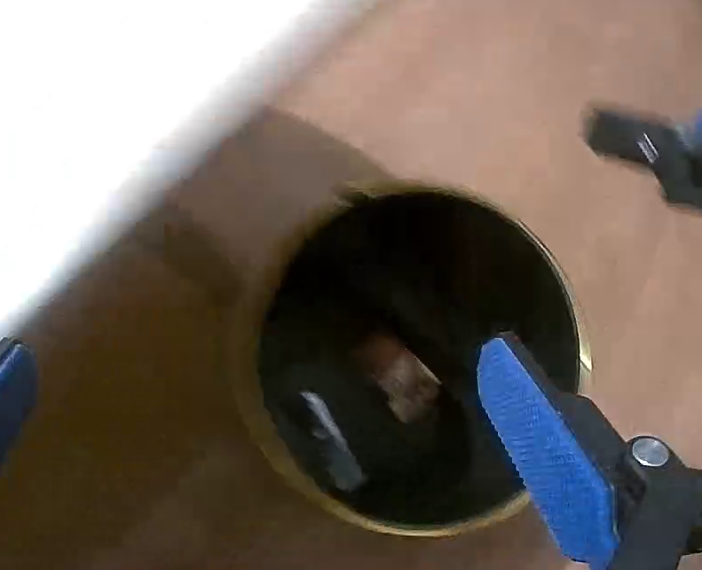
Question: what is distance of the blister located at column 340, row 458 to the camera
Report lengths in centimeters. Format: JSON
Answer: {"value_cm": 54.5}

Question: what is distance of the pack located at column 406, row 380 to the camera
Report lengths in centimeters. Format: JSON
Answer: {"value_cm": 58.8}

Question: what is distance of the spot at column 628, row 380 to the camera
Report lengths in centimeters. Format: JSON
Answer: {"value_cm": 69.8}

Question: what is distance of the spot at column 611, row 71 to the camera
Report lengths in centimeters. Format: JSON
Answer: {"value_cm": 93.8}

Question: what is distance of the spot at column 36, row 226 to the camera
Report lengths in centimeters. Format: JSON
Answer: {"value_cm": 14.4}

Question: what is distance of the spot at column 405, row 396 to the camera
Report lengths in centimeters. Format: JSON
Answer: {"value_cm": 58.3}

